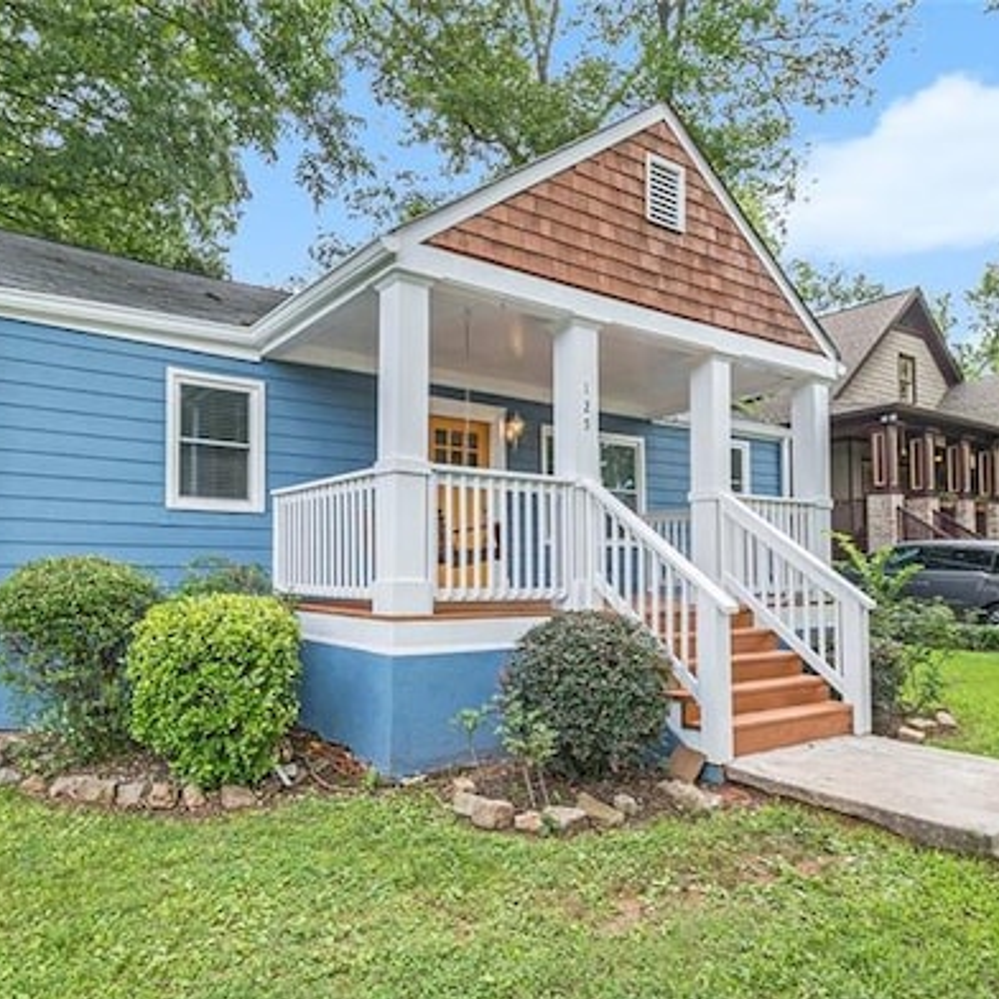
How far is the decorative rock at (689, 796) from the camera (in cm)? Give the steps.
Edge pixels: (656, 786), (721, 805)
Physical size ≈ 39.0 cm
Size in pixels = √((721 − 656)² + (805 − 786)²) = 68 px
Focal length ≈ 730 px
Distance = focal length × physical size ÷ size in pixels = 730 × 39.0 ÷ 68 = 418.7 cm
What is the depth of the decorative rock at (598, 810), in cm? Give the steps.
Edge pixels: (576, 799), (623, 824)
Physical size ≈ 29.5 cm
Size in pixels = √((623 − 576)² + (824 − 799)²) = 53 px
Distance = focal length × physical size ÷ size in pixels = 730 × 29.5 ÷ 53 = 406.3 cm
